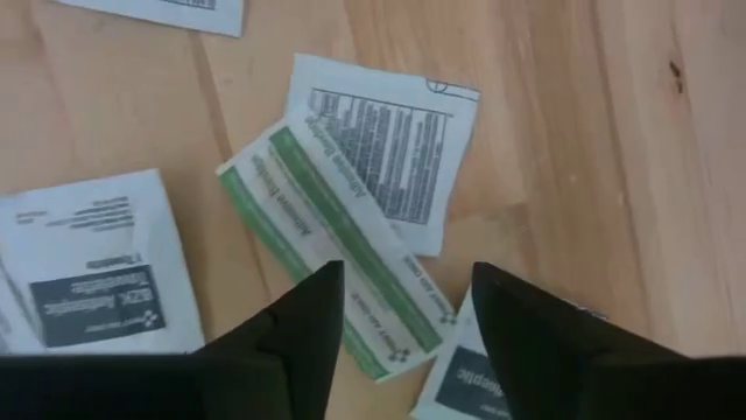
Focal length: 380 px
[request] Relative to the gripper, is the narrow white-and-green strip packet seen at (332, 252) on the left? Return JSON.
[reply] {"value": true}
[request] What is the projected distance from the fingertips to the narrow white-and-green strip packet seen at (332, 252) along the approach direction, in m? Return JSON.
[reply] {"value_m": 0.008}
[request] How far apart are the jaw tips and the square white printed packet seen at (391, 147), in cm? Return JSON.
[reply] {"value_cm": 3.8}
